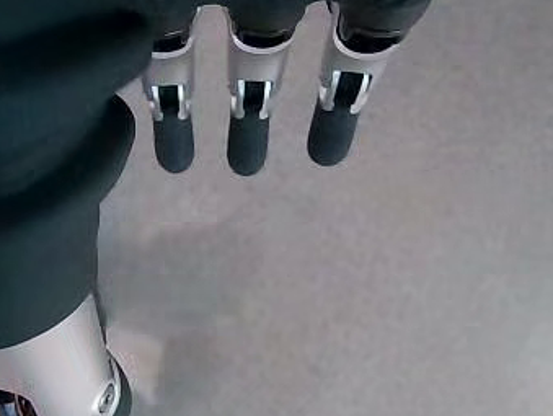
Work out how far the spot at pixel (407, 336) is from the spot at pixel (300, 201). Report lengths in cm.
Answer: ~18.3 cm
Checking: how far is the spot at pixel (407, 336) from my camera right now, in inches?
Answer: ~22.3 in
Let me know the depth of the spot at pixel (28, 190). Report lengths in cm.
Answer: ~7.6 cm
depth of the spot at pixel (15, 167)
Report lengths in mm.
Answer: ~71 mm
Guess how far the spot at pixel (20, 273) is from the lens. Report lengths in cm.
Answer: ~8.7 cm
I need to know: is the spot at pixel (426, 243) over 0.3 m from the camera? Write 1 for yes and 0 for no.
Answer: 1
